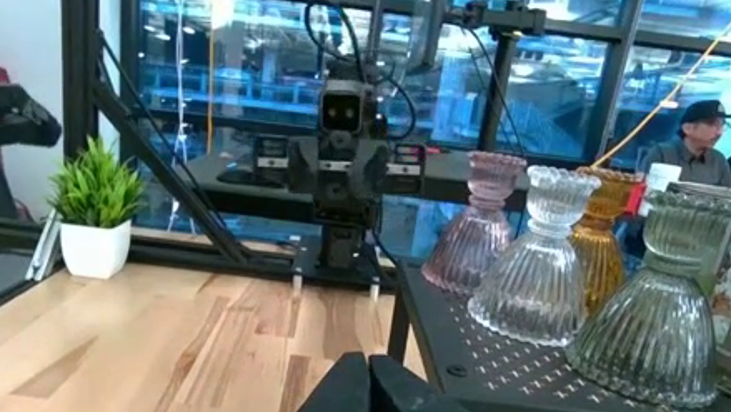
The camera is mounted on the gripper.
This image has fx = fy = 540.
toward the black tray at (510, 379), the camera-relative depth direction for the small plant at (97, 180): closer
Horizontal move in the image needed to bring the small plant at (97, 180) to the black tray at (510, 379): right.
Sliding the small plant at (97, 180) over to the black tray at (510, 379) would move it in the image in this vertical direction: down.
